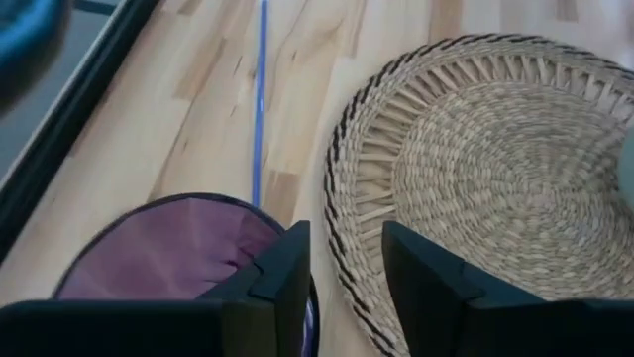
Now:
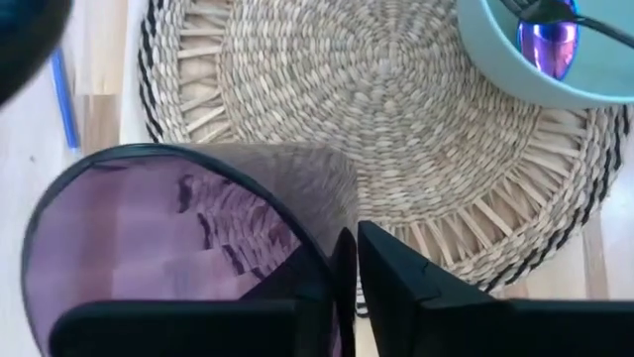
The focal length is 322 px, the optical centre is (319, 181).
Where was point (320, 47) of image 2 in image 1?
[482, 174]
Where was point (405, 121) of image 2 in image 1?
[561, 253]
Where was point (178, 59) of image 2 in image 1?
[359, 160]
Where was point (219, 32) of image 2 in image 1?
[396, 145]
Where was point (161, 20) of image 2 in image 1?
[351, 128]
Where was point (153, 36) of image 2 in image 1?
[342, 138]
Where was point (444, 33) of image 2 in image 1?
[592, 183]
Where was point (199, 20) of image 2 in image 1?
[380, 133]
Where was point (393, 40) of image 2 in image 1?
[547, 180]
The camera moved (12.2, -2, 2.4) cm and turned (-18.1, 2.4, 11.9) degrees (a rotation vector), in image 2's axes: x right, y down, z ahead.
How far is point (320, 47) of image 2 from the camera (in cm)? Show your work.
Match in image 1: (482, 174)
Lens distortion: small
Corrected for the turn = (482, 174) rotated by (18.1, -2.4, -11.9) degrees = (461, 35)
Shift in x = 461 − 320 = 141 px
Pixels from centre = 461 − 319 = 142 px
Depth = (focal length × move right − pixels from centre × move ahead) / shift = (322 × 12.2 − 142 × 2.4) / 141 = (3928.4 − 340.8) / 141 = 3587.6 / 141 = 25.4 cm
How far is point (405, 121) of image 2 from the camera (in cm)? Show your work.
Match in image 1: (561, 253)
Lens distortion: small
Corrected for the turn = (561, 253) rotated by (18.1, -2.4, -11.9) degrees = (540, 101)
Shift in x = 540 − 405 = 135 px
Pixels from centre = 540 − 319 = 221 px
Depth = (focal length × move right − pixels from centre × move ahead) / shift = (322 × 12.2 − 221 × 2.4) / 135 = (3928.4 − 530.4) / 135 = 3398 / 135 = 25.2 cm
